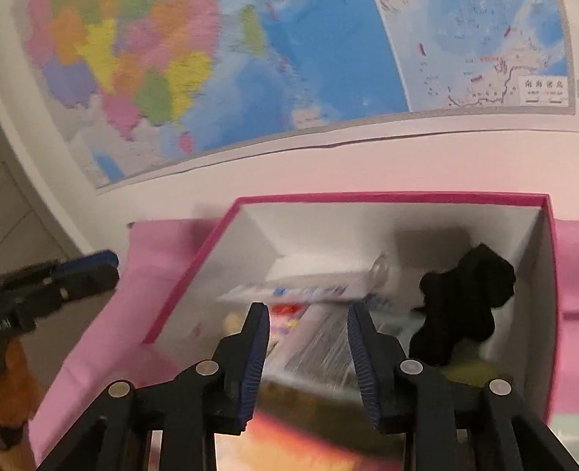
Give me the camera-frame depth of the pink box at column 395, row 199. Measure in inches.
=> 8.4 inches
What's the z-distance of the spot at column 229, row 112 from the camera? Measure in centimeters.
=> 29.0 centimeters
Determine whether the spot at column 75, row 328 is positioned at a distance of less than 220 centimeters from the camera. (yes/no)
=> yes
